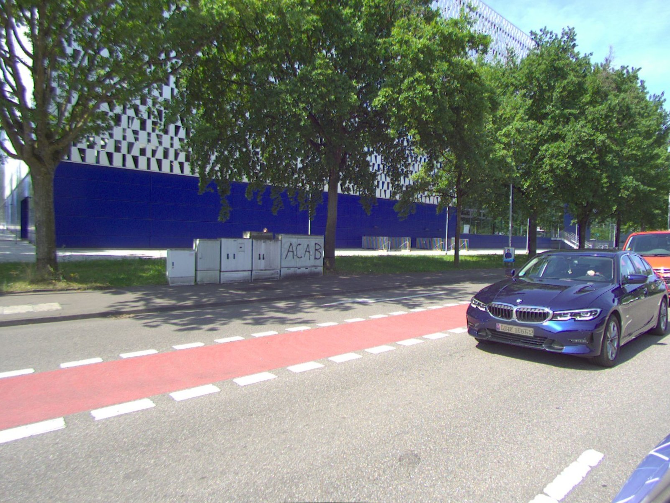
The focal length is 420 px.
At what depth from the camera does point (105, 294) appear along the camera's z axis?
10739 millimetres

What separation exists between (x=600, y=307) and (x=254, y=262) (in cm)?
1126

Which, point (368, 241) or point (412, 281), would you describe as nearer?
point (412, 281)

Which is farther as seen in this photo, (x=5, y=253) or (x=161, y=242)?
(x=161, y=242)

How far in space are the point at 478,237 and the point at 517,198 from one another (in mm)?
24970

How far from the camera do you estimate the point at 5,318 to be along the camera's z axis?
304 inches

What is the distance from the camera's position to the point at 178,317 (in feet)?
28.2

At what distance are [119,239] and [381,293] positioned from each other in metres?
18.9

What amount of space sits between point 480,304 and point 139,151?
99.0 ft

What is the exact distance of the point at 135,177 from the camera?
1005 inches

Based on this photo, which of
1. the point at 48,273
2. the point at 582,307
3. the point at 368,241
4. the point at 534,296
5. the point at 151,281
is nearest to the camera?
the point at 582,307

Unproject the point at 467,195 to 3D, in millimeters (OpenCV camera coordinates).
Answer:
(7925, -3250, 24928)

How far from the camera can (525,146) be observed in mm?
23629

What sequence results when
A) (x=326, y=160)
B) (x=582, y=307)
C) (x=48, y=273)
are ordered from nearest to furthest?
(x=582, y=307) → (x=48, y=273) → (x=326, y=160)

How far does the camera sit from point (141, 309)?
9.25 metres

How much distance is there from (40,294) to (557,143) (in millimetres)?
27532

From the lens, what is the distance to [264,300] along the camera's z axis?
11.3m

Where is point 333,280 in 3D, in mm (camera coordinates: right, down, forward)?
(-55, 1020, 15488)

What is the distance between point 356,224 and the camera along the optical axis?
38037 mm

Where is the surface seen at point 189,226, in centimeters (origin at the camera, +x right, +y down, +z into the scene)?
(-980, -161, 2789)

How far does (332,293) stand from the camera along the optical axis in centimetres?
1293

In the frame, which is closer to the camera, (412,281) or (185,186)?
(412,281)

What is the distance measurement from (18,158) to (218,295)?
248 inches
